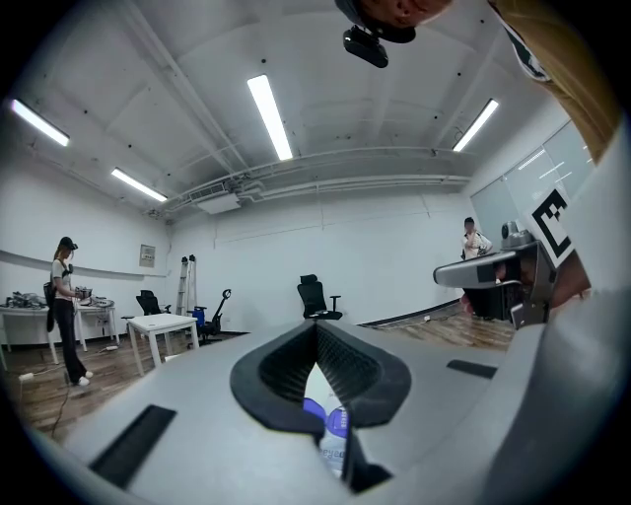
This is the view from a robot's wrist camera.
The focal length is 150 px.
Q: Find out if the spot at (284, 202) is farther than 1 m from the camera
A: yes
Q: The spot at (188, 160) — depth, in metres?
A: 2.1 m
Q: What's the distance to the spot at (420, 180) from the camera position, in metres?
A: 2.7 m
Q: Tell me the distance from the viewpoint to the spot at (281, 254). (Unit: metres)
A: 3.1 m
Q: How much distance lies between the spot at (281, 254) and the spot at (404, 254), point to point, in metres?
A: 2.6 m
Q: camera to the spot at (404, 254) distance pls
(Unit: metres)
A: 2.9 m
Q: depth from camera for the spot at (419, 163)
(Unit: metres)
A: 3.0 m
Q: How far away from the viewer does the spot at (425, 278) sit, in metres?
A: 2.7 m
